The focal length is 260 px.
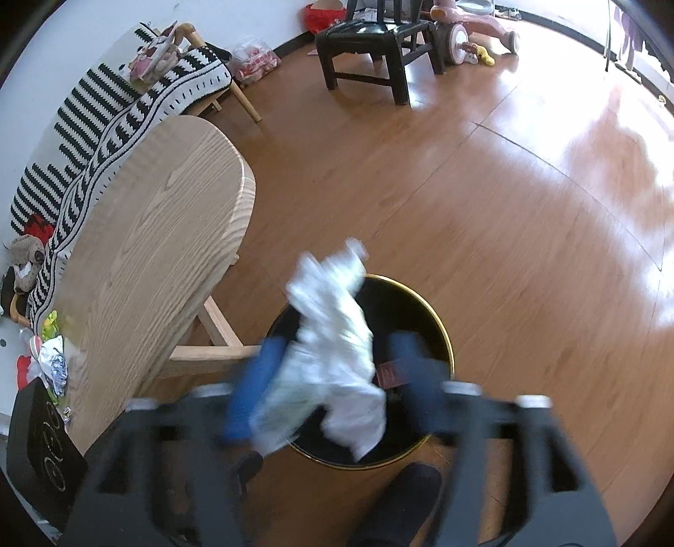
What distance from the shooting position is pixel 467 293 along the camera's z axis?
0.508m

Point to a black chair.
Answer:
(371, 46)

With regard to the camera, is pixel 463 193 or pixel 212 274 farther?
pixel 463 193

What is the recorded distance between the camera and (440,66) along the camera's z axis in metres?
0.763

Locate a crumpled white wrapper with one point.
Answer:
(333, 345)

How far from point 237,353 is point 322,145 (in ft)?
2.412

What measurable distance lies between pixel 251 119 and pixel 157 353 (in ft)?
4.267

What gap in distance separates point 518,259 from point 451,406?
1.892 ft

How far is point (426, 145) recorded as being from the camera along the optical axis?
2.236ft

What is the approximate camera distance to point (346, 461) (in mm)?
254

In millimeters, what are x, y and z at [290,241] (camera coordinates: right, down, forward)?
(-132, -94, 708)

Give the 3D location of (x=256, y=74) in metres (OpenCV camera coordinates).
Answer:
(-0.537, -1.329, 1.254)

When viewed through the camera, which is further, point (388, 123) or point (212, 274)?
point (388, 123)

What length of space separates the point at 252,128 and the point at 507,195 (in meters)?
1.097

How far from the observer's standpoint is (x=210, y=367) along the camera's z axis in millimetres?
329

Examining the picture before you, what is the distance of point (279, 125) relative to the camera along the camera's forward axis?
96.4 cm

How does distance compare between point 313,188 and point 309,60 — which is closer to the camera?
point 313,188

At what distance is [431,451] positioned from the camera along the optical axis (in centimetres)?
41.5

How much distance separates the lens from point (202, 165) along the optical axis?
208mm
